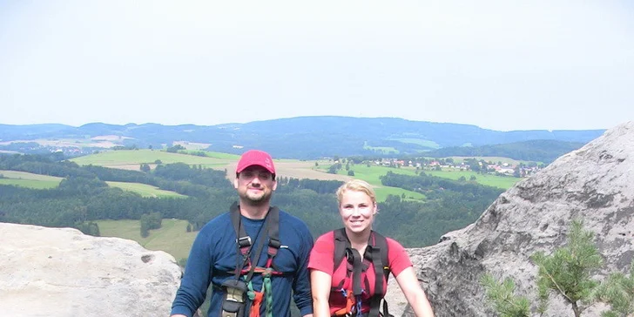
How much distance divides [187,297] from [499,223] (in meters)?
4.07

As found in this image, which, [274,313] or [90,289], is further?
[90,289]

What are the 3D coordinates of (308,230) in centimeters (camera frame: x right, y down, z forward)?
(-8, 72, 570)

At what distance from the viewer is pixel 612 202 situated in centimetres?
603

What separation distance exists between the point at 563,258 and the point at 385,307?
5.68 feet

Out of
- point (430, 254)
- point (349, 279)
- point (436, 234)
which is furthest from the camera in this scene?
point (436, 234)

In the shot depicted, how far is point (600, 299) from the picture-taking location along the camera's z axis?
436 cm

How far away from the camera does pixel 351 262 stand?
512 cm

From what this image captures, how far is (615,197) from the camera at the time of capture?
6047 millimetres

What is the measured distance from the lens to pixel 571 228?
14.5ft

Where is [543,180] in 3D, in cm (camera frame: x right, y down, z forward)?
(284, 28, 707)

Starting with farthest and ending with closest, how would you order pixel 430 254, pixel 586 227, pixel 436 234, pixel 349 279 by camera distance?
pixel 436 234, pixel 430 254, pixel 586 227, pixel 349 279

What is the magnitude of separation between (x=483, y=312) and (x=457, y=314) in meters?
0.62

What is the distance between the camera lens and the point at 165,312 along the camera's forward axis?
8508 mm

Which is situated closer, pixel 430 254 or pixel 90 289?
pixel 90 289

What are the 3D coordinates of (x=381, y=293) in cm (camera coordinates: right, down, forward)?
(58, 121, 509)

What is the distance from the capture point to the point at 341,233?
528cm

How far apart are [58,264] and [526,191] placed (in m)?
7.24

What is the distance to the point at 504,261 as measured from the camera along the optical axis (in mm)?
6734

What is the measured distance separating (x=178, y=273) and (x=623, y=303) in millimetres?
7298

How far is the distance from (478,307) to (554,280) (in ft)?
8.57

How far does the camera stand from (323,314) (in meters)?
4.82

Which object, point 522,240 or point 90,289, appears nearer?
point 522,240
